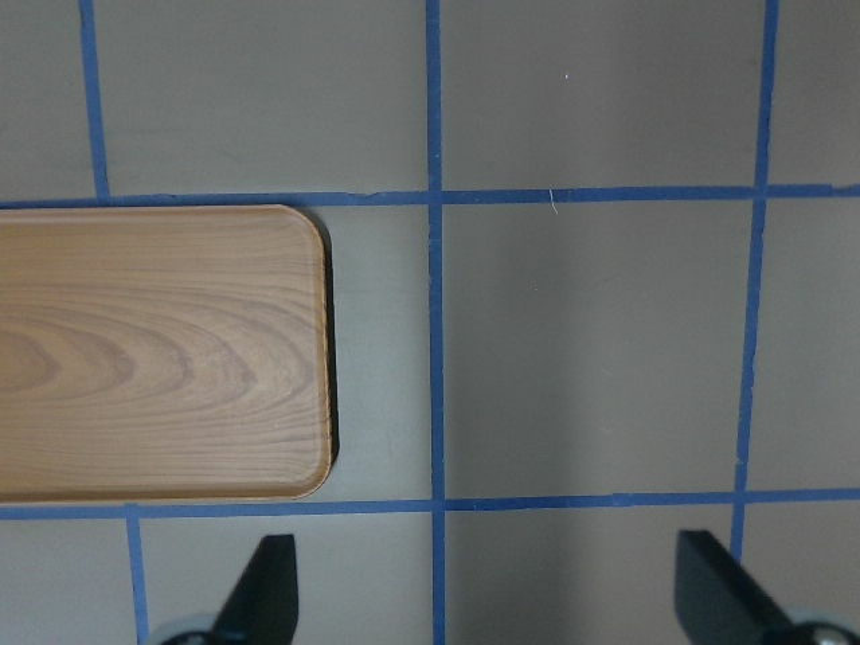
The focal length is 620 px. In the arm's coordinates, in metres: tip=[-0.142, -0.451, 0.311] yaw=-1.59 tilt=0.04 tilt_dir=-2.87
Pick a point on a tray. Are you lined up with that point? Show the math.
Tray: pixel (165, 346)
Where the gripper would land: (445, 340)
Gap right in the picture ~ -0.212 m
Gap up in the picture ~ -0.002 m
Picture right, in the arm's axes = (cos(yaw), sin(yaw)) = (cos(-1.59), sin(-1.59)) = (-0.019, -1.000)
Picture up, in the arm's axes = (-sin(yaw), cos(yaw)) = (1.000, -0.019)
Move = gap right * picture right + gap up * picture up = -0.212 * (-0.019, -1.000) + (-0.002) * (1.000, -0.019) = (0.002, 0.212) m
Target = tip + move = (-0.142, -0.451) + (0.002, 0.212) = (-0.140, -0.239) m
Length of the move = sqrt(0.002**2 + 0.212**2) = 0.212 m
Lined up (within 0.02 m)? 0.212 >= 0.02, so no
